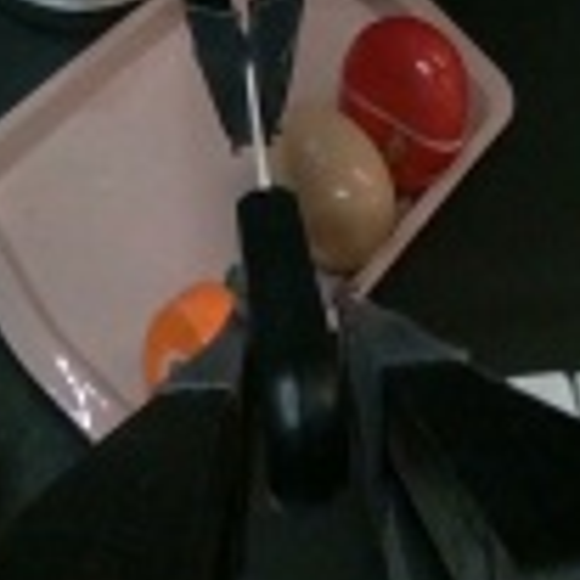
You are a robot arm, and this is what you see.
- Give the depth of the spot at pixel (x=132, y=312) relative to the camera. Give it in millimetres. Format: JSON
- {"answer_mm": 329}
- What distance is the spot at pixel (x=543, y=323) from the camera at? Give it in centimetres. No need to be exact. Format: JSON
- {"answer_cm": 34}
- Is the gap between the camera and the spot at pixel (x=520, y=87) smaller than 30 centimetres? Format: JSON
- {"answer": false}
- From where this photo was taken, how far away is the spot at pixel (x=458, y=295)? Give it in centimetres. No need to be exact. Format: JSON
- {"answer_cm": 34}
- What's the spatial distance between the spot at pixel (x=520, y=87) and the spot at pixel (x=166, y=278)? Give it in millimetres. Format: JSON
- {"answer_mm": 172}
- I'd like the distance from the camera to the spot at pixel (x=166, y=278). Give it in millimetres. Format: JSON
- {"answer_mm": 336}
